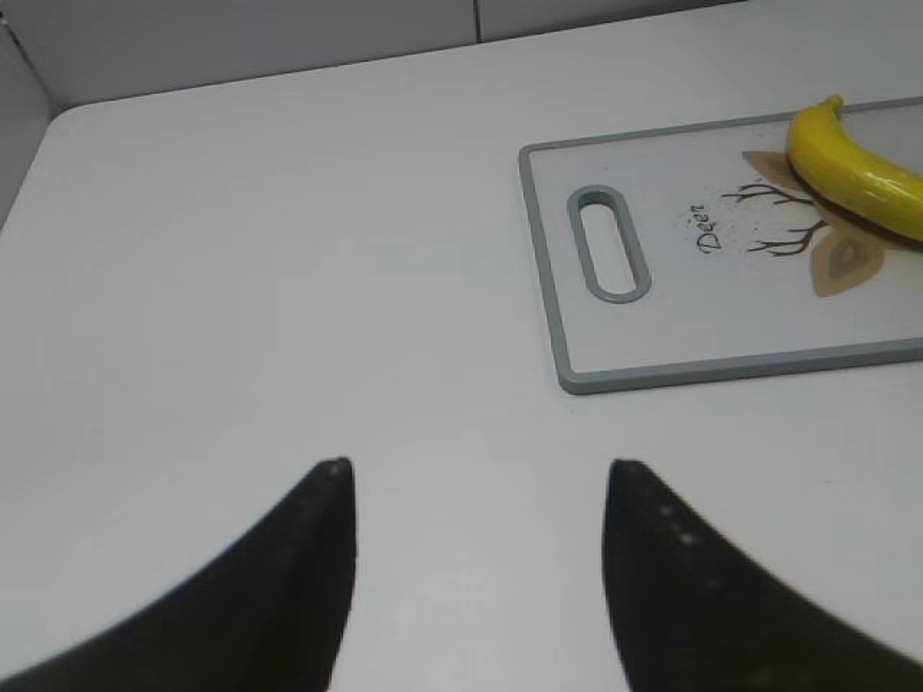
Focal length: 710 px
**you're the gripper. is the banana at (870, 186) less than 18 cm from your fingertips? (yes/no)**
No.

